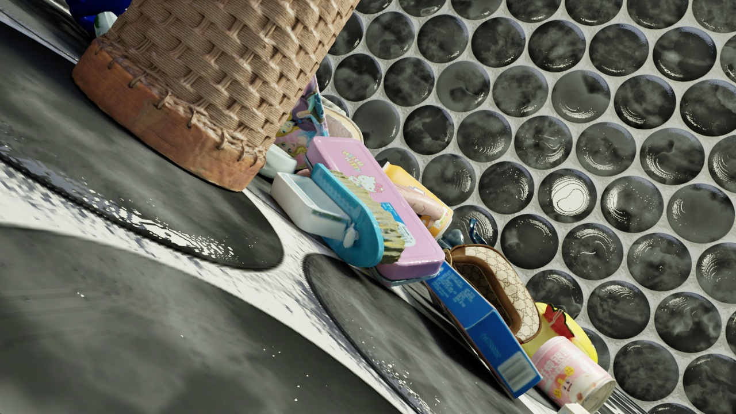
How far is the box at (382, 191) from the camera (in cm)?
56.7
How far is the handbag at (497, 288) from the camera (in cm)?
73.6
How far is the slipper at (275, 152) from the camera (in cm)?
54.3
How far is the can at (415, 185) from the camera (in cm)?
87.5
